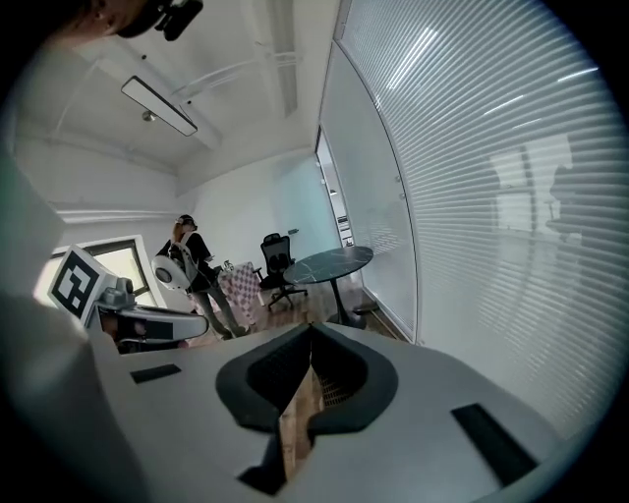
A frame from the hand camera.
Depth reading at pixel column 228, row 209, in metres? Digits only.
2.57
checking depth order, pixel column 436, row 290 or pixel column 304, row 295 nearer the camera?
pixel column 436, row 290
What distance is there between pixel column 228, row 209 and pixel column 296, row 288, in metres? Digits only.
1.95
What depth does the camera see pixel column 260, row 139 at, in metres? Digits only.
2.44
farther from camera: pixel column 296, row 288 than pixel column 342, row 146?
Yes
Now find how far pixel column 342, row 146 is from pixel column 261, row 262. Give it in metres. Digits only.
2.27
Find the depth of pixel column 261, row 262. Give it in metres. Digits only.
2.68
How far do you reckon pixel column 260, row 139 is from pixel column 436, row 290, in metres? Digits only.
3.42
